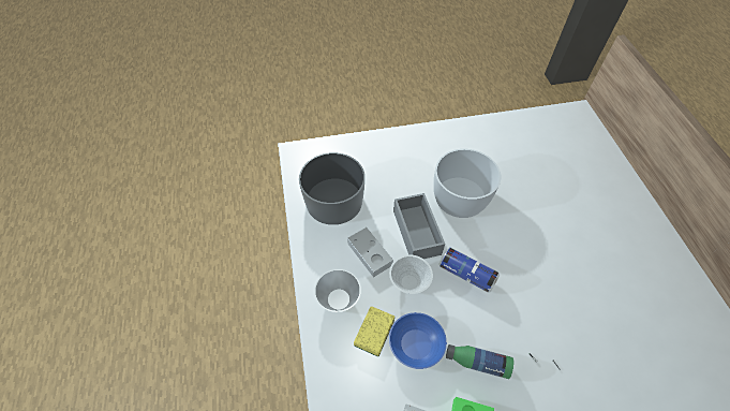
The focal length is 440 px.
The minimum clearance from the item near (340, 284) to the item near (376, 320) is 3.5 centimeters.
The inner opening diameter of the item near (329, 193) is 15.8 centimeters.
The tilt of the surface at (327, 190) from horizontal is 0°.
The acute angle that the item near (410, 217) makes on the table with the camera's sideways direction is 76°.
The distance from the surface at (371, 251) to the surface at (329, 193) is 22.2 centimeters.
